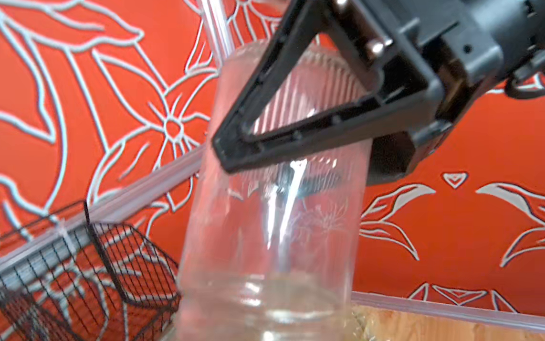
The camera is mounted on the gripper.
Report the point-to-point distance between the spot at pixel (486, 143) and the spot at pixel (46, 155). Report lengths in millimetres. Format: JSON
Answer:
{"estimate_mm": 665}
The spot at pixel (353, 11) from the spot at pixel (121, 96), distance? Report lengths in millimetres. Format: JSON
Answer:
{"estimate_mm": 480}
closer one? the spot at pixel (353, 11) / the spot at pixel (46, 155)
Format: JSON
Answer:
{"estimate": "spot at pixel (353, 11)"}
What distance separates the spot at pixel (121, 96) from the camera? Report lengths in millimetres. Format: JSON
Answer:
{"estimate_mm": 530}
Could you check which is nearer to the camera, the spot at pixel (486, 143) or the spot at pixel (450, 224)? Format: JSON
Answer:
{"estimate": "spot at pixel (486, 143)"}
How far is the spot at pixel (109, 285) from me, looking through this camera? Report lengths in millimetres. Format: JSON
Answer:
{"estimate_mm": 491}
